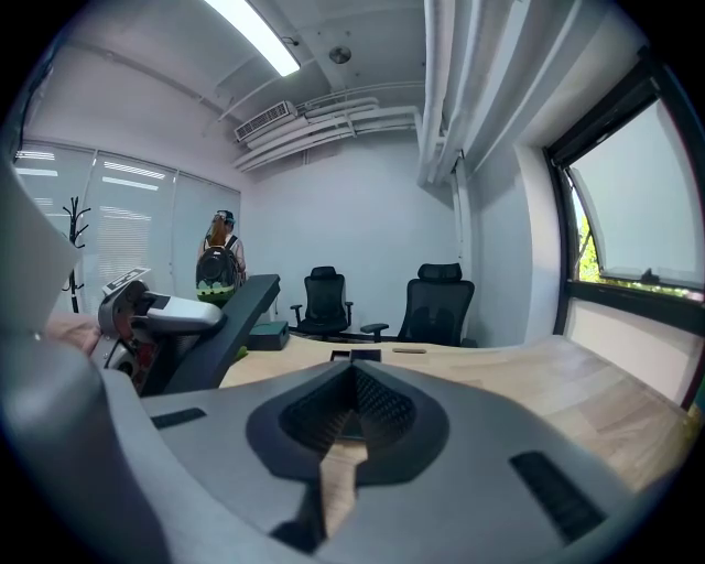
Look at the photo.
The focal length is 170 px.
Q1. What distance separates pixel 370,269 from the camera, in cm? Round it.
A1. 196 centimetres

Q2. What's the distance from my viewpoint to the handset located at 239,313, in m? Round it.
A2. 0.15 metres

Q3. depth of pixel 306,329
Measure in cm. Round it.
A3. 154 centimetres

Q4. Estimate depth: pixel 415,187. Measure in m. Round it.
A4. 1.74 metres

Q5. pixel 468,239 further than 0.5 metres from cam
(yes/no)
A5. Yes

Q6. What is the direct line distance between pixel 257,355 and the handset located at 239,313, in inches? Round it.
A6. 18 inches

